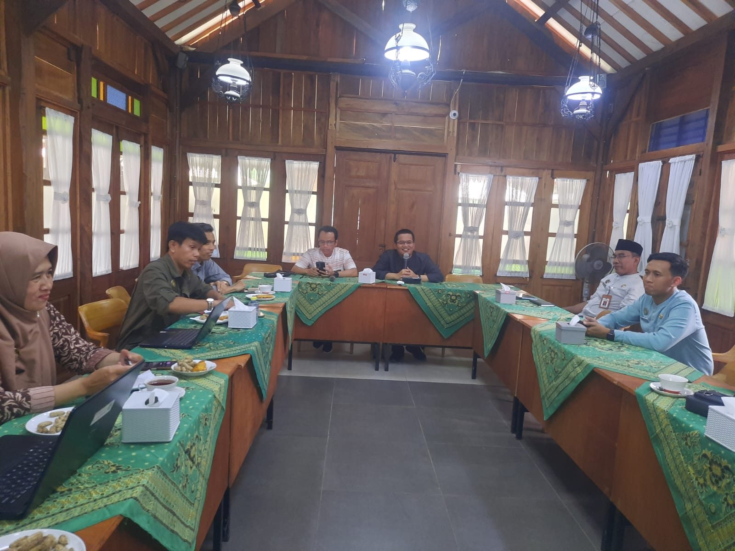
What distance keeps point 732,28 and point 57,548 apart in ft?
19.6

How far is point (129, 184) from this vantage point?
5.17 meters

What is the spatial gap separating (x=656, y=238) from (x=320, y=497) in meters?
4.87

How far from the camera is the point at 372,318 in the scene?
4.56 meters

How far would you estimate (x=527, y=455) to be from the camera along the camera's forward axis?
3.05 m

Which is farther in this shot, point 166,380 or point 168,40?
point 168,40

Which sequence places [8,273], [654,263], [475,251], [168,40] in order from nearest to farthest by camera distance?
[8,273] → [654,263] → [168,40] → [475,251]

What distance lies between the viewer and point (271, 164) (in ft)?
21.2

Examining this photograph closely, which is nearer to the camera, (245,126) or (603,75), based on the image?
(603,75)

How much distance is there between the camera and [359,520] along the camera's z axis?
2297 millimetres

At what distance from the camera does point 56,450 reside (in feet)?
3.25

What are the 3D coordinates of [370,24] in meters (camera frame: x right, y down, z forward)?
(0.04, -3.31, 6.18)

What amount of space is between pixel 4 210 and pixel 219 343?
7.33 ft

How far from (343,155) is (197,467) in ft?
17.8

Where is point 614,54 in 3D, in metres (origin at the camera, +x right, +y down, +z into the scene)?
(3.16, -2.83, 6.00)

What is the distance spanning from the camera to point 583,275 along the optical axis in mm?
5199

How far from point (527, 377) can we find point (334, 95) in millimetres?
4625

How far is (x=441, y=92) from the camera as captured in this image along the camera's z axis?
253 inches

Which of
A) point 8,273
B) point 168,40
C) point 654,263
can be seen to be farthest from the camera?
point 168,40

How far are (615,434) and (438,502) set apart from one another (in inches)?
37.6

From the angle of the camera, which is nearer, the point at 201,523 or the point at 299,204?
the point at 201,523

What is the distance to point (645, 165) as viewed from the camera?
555 cm

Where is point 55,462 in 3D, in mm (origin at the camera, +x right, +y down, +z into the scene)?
(-669, 401, 1004)
